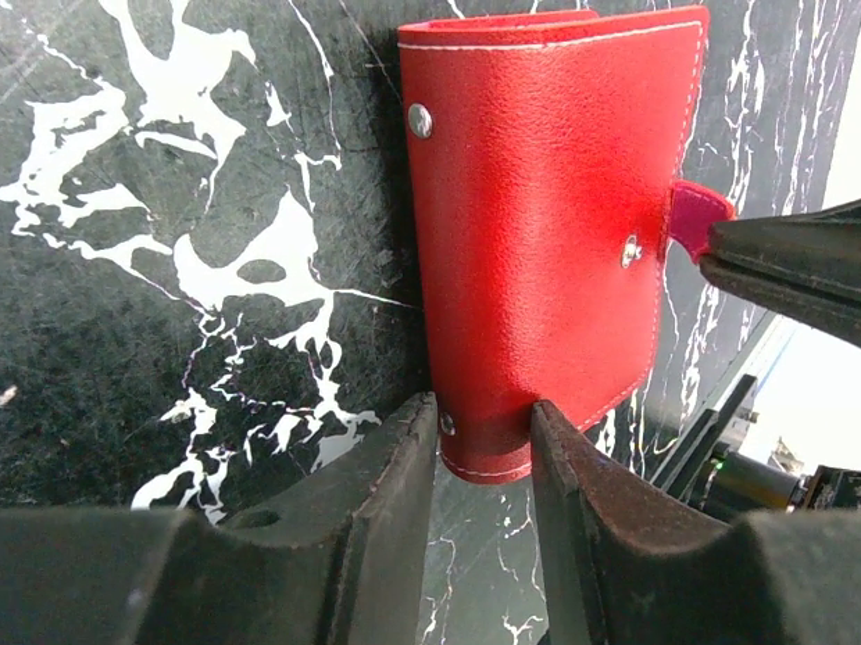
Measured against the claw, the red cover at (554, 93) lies right.
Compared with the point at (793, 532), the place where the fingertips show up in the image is higher.
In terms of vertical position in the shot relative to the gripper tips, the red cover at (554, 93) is further up.
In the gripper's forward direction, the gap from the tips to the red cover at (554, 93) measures 2.4 centimeters.
